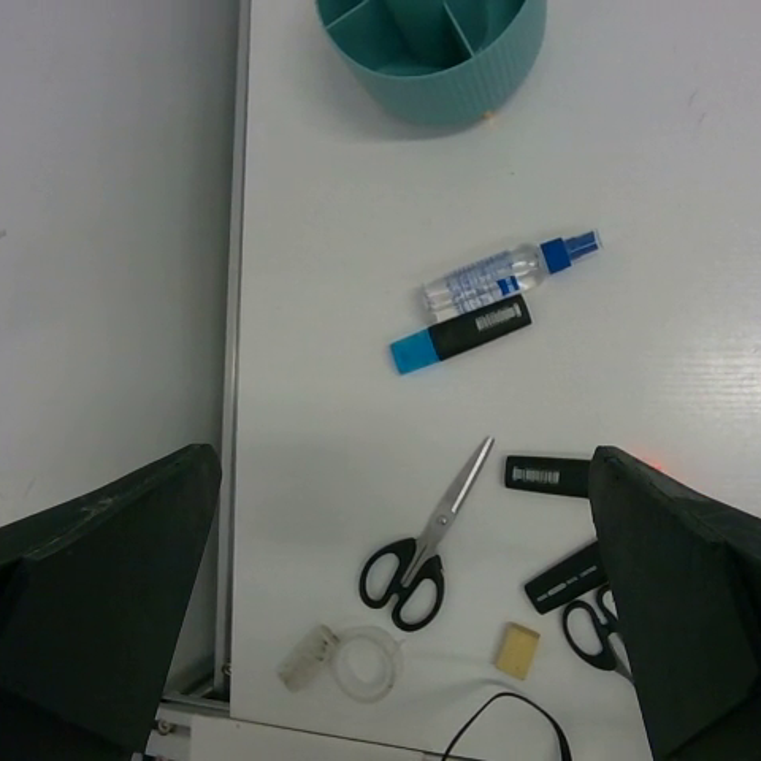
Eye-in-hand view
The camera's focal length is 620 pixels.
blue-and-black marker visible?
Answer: yes
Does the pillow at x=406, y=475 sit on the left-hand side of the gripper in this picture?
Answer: not found
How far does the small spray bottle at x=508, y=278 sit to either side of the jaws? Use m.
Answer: right by 0.06 m
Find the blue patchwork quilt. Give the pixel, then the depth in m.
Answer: blue patchwork quilt not found
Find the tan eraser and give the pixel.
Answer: x=517, y=644
